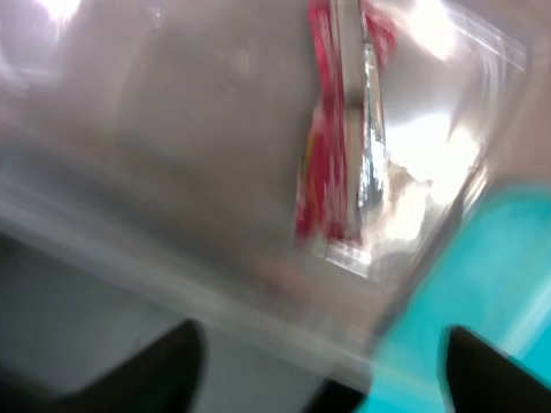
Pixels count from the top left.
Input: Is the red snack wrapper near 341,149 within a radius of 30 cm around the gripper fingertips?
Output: yes
